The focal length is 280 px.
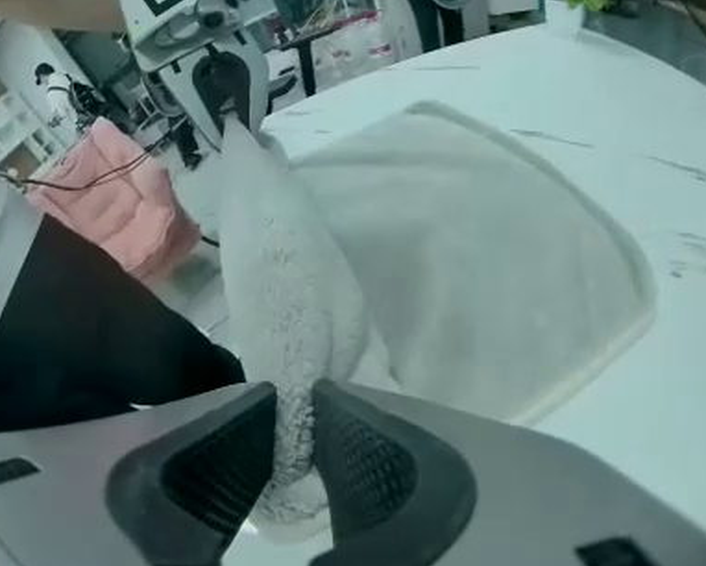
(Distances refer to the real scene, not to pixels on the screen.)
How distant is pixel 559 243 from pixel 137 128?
3847mm

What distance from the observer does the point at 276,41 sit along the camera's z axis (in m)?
2.20

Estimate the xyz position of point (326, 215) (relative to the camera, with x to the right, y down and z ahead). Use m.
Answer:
(-0.023, -0.061, 0.247)

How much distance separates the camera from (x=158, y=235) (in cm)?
92.0

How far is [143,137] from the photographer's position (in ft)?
7.92

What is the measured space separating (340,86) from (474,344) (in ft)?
1.44

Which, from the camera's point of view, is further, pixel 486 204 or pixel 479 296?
pixel 486 204

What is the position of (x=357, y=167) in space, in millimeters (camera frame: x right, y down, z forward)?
(7, -117, 272)

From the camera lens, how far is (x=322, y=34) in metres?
0.84

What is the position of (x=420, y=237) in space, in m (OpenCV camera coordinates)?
(0.051, -0.033, 0.211)

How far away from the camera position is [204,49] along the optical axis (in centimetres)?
17.4

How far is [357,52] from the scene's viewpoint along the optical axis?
196.7 cm

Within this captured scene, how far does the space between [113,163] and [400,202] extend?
4.864ft

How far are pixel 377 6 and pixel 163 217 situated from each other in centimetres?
264.3

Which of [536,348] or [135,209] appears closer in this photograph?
[536,348]

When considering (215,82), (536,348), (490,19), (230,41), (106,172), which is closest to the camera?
(536,348)

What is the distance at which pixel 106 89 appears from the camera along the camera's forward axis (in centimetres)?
210.2

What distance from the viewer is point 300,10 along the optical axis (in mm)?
1971

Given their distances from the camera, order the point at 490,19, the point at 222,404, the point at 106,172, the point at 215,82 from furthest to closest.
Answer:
the point at 490,19 > the point at 106,172 > the point at 215,82 > the point at 222,404

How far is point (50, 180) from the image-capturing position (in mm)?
837

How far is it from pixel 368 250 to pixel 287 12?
3220mm

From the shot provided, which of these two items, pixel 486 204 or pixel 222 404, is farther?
pixel 486 204

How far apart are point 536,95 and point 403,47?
2464 millimetres
